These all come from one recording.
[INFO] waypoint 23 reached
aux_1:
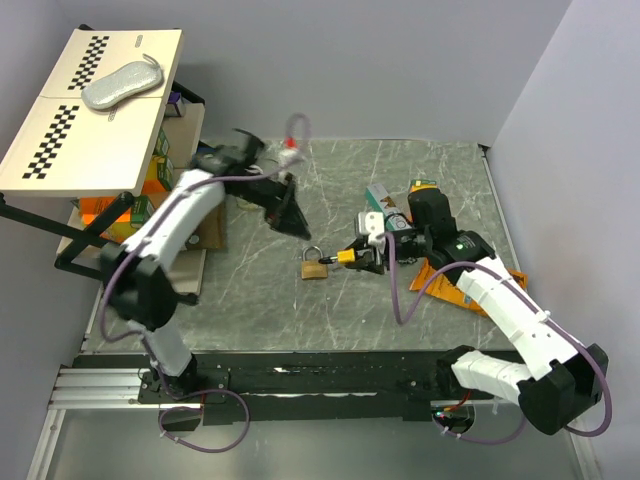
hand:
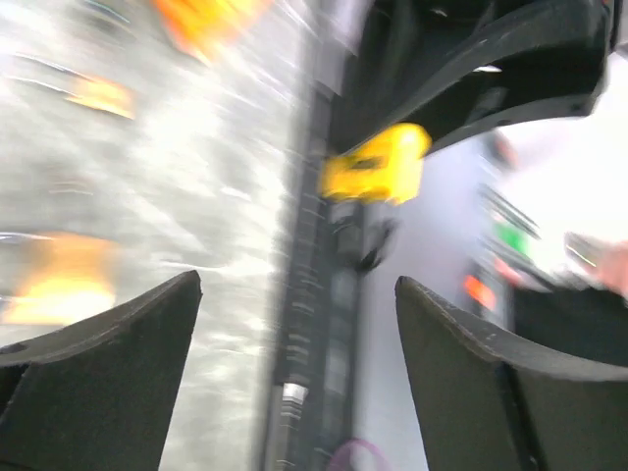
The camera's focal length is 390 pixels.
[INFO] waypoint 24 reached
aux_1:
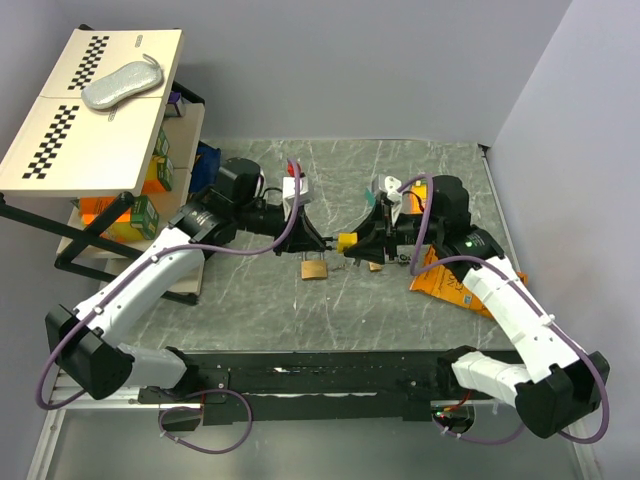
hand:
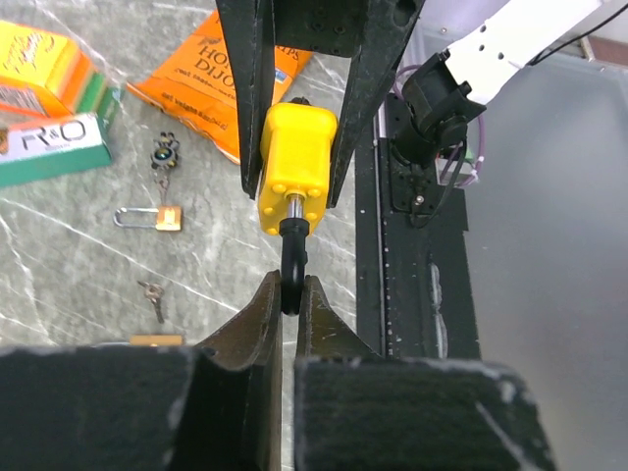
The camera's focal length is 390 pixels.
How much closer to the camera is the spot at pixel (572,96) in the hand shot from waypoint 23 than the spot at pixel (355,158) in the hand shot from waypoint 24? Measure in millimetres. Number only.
360
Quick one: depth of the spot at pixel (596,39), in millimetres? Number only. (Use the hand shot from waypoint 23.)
159
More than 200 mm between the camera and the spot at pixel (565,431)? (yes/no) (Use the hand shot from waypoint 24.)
yes
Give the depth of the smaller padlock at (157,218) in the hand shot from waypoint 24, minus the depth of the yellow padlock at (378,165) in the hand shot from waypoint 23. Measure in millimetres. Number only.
235
